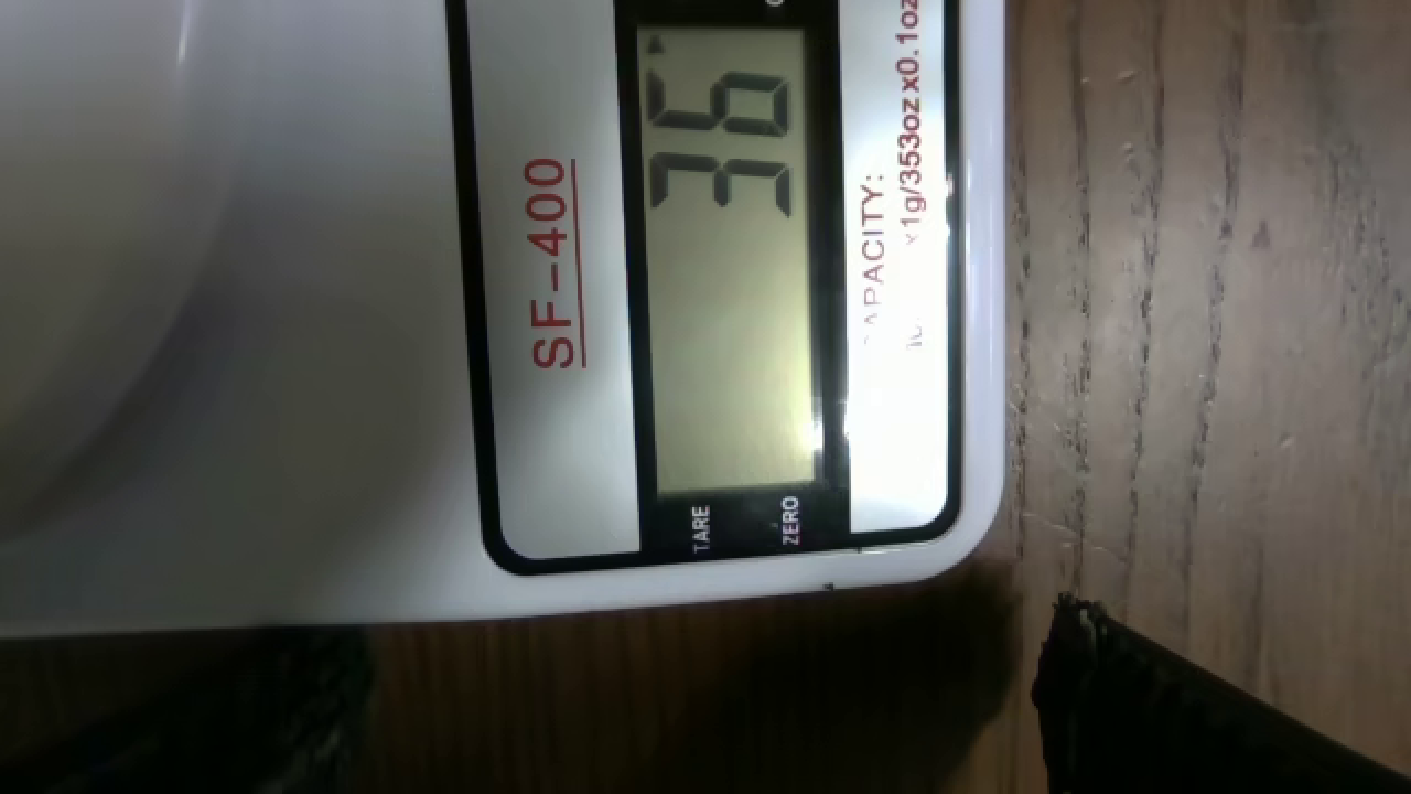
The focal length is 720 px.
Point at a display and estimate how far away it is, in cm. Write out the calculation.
Location: (717, 73)
Endpoints: (647, 260), (807, 253)
Span in pixels = sqrt((807 - 647)**2 + (260 - 253)**2) = 160 px
Physical span ~ 1.9 cm
Distance from the camera = focal length * physical span / span in pixels = 720 * 1.9 / 160 = 8.6 cm
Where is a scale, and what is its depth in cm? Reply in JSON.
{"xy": [545, 353], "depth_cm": 8.3}
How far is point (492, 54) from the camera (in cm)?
8.0
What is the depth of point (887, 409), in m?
0.09
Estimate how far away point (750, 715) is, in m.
0.11
